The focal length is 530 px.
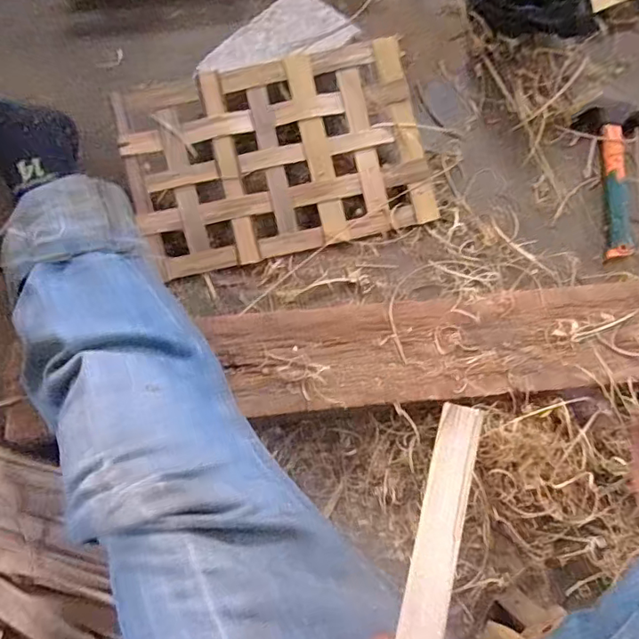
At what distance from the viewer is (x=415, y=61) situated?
2.308ft

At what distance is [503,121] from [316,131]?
0.251m

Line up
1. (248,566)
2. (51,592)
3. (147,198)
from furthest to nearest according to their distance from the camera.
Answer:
1. (147,198)
2. (51,592)
3. (248,566)

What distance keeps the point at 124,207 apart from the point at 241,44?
24.9 cm

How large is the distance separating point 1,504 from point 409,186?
56.4cm

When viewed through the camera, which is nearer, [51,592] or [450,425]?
[450,425]

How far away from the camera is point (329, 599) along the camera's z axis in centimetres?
36.9

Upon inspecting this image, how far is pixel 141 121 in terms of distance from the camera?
61.5cm

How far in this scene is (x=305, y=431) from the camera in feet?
1.873

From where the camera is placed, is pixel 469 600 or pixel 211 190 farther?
pixel 211 190

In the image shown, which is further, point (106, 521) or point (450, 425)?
point (106, 521)

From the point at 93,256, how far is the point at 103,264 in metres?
0.013

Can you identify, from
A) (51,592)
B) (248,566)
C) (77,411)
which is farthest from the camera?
(51,592)

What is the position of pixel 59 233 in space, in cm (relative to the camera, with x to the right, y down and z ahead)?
(-25.3, -8.3, 51.4)

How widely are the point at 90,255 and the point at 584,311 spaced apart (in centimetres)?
51.5

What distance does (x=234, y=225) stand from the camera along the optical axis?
0.625 metres

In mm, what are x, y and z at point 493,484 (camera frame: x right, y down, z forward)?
(182, 173, 555)

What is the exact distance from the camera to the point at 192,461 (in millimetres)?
397

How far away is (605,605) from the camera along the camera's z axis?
0.430 m

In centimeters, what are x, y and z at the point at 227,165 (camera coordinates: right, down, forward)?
(-10.8, -18.1, 62.3)

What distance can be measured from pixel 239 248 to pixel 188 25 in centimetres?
34.5

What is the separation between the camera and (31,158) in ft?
1.907

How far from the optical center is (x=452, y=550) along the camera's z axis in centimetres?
26.9
